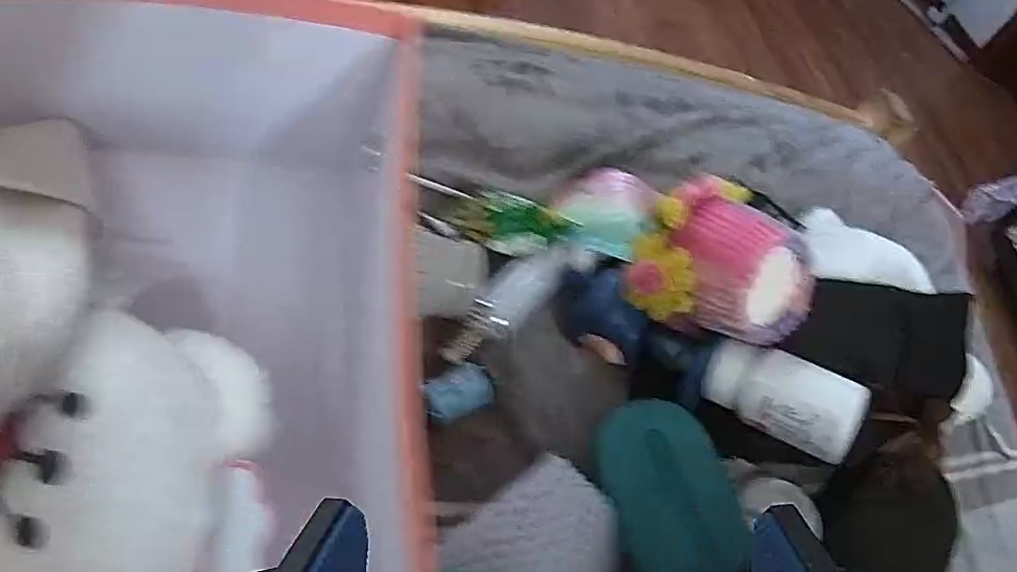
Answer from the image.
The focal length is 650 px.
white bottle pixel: (x=793, y=401)
